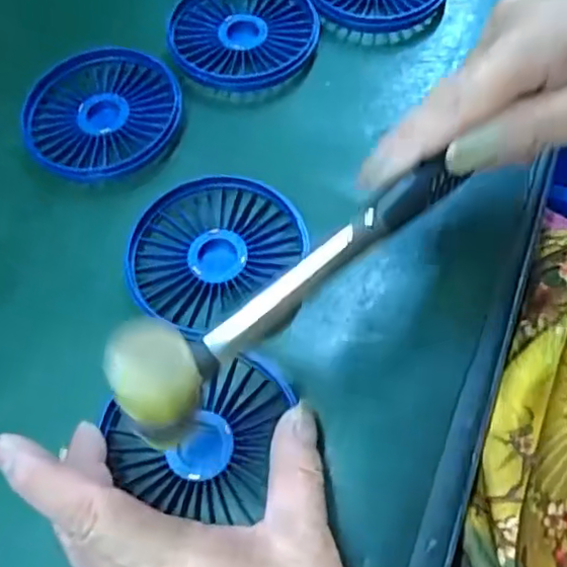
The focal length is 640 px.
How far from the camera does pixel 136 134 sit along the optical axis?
0.349 metres

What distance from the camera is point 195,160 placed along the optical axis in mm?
339

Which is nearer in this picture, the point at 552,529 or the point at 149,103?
the point at 552,529

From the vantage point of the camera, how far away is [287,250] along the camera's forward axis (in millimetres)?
316

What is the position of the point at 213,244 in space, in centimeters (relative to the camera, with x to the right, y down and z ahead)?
(-3.5, -1.9, 31.8)

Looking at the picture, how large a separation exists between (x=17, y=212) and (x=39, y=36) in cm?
14.1

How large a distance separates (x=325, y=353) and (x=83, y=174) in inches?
6.11

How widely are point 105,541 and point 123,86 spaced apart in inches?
9.73

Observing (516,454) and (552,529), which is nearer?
(552,529)

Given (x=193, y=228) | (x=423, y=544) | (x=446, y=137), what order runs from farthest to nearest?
1. (x=193, y=228)
2. (x=423, y=544)
3. (x=446, y=137)

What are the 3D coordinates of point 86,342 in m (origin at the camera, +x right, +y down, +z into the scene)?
(-0.093, 0.028, 0.305)

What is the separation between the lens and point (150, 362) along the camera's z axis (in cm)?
18.3

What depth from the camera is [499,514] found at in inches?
11.20

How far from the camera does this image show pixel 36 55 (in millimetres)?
403

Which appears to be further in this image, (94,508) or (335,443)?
(335,443)

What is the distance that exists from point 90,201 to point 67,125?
5.3 cm

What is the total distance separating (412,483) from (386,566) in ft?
0.117

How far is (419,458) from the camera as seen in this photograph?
28.7cm

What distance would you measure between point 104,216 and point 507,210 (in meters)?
0.203

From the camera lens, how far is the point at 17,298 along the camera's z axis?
0.321 m

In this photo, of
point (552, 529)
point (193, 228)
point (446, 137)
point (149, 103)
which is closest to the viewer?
point (552, 529)

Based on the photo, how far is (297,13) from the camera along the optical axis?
378mm

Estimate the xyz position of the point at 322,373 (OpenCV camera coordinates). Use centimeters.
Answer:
(1.8, 4.2, 30.3)
